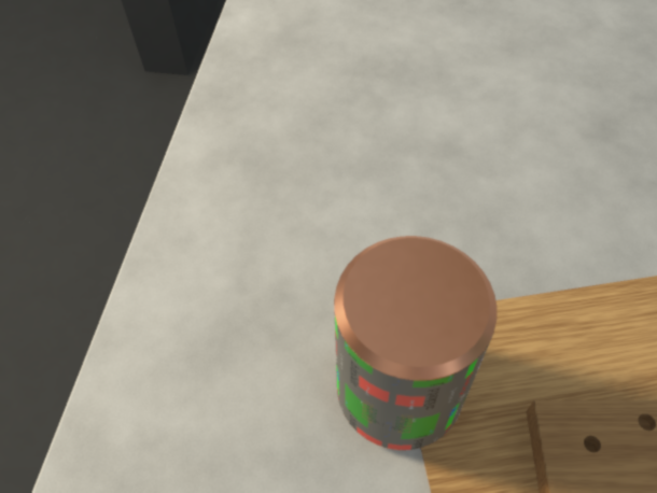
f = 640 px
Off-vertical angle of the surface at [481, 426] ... 90°
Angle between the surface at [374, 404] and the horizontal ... 90°
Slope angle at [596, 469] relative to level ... 0°
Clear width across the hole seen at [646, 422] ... 9 mm
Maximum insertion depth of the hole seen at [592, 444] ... 10 mm
